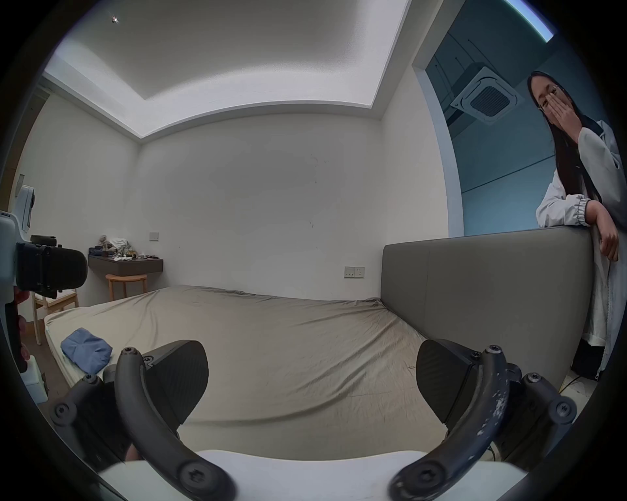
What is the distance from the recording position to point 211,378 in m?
0.440

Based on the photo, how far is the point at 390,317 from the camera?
113.2 cm

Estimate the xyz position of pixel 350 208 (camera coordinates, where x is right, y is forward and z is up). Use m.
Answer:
(0.321, 1.585, 0.375)

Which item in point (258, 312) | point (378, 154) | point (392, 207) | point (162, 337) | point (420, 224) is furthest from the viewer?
point (378, 154)

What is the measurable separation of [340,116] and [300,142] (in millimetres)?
528

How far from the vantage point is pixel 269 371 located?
537mm

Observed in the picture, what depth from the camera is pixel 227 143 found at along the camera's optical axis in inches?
62.96

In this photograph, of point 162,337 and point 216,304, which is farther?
point 216,304

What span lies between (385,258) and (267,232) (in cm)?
103.4

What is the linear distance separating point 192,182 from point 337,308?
1.880 metres

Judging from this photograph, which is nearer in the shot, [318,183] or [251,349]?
[251,349]

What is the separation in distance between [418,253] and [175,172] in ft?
7.998

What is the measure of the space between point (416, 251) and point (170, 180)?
2.441 metres

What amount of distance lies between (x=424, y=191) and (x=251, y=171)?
4.802ft

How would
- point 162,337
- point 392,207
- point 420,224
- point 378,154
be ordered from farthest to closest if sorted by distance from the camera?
1. point 378,154
2. point 392,207
3. point 420,224
4. point 162,337

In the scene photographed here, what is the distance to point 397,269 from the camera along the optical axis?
1.202 metres

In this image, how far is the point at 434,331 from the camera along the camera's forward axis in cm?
68.8

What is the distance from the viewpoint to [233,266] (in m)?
1.592

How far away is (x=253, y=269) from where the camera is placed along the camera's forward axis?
1.591 meters

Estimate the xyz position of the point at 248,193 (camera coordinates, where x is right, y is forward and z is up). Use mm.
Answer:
(-605, 1595, 533)

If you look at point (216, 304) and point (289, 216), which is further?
point (289, 216)

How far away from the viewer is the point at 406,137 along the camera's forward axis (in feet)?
3.629

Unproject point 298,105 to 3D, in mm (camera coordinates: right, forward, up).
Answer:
(-148, 1480, 1454)
